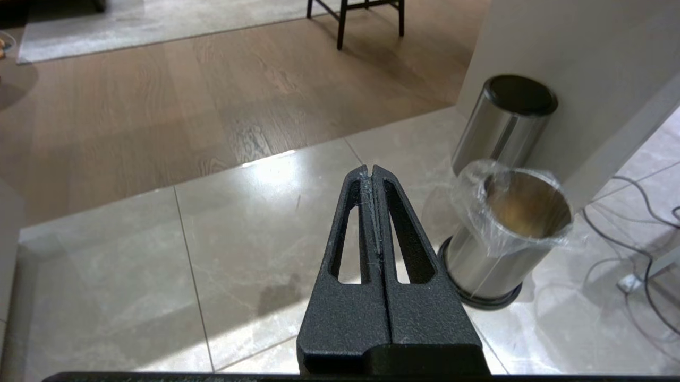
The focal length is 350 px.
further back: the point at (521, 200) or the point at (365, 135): point at (365, 135)
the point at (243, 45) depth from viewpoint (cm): 177
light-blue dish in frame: No
